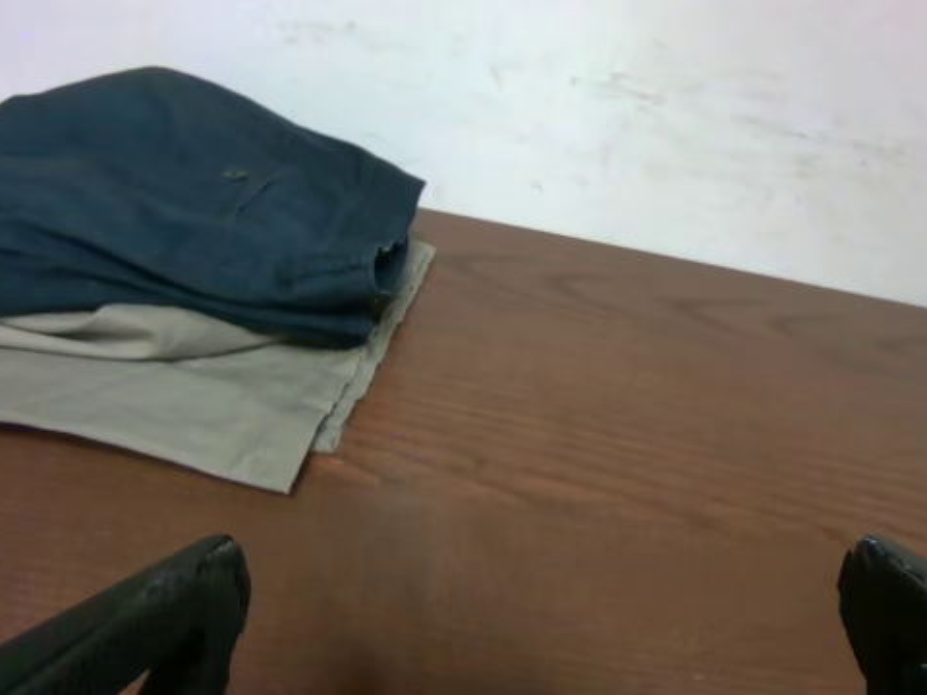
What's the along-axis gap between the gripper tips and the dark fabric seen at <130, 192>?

approximately 258 millimeters

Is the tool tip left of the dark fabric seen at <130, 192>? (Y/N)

N

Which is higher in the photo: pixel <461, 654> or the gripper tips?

the gripper tips

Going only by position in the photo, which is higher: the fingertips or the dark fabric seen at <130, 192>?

the dark fabric seen at <130, 192>

